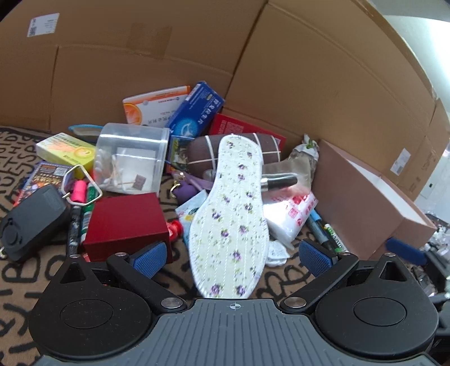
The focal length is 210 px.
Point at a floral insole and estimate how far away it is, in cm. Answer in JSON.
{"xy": [229, 217], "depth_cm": 20.4}
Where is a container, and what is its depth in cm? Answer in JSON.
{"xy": [368, 203], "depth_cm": 28.7}
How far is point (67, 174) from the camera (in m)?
0.200
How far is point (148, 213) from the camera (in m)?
0.173
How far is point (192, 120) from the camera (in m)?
0.324
